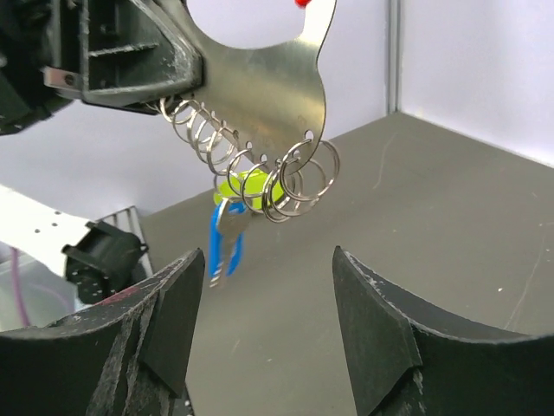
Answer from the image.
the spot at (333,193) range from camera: 67 cm
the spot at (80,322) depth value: 7 cm
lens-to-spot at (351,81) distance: 85 cm
